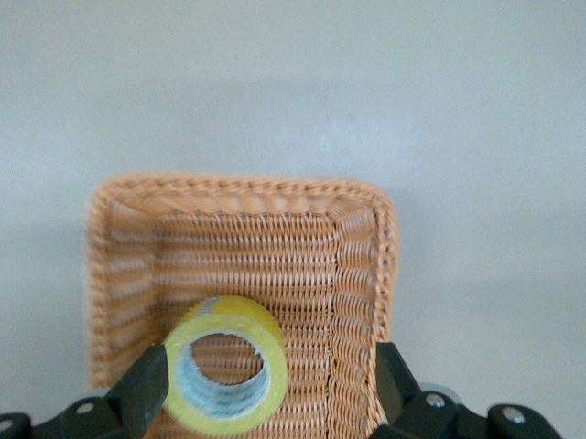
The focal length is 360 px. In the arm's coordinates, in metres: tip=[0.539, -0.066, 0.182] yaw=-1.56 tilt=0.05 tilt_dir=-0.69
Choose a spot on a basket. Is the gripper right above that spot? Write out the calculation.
Basket: at (302, 246)
Spot straight below the gripper: (276, 269)
Offset right in the picture ~ 0.025 m
Offset up in the picture ~ 0.022 m
Picture right, in the arm's axes = (cos(yaw), sin(yaw)) = (cos(-1.56), sin(-1.56)) = (0.011, -1.000)
Picture up, in the arm's axes = (-sin(yaw), cos(yaw)) = (1.000, 0.011)
Move = offset right * picture right + offset up * picture up = 0.025 * (0.011, -1.000) + 0.022 * (1.000, 0.011) = (0.022, -0.025) m
New position = tip + move = (0.539, -0.066) + (0.022, -0.025) = (0.561, -0.091) m
Length of the move = sqrt(0.022**2 + (-0.025)**2) = 0.033 m
Lined up (within 0.02 m)? 0.033 >= 0.02, so no
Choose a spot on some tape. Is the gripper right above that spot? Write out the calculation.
Tape: at (208, 406)
Spot straight below the gripper: (276, 269)
Offset right in the picture ~ -0.063 m
Offset up in the picture ~ -0.115 m
Picture right, in the arm's axes = (cos(yaw), sin(yaw)) = (cos(-1.56), sin(-1.56)) = (0.011, -1.000)
Picture up, in the arm's axes = (-sin(yaw), cos(yaw)) = (1.000, 0.011)
Move = offset right * picture right + offset up * picture up = -0.063 * (0.011, -1.000) + (-0.115) * (1.000, 0.011) = (-0.116, 0.062) m
New position = tip + move = (0.539, -0.066) + (-0.116, 0.062) = (0.423, -0.004) m
Length of the move = sqrt((-0.116)**2 + 0.062**2) = 0.132 m
Lined up (within 0.02 m)? 0.132 >= 0.02, so no
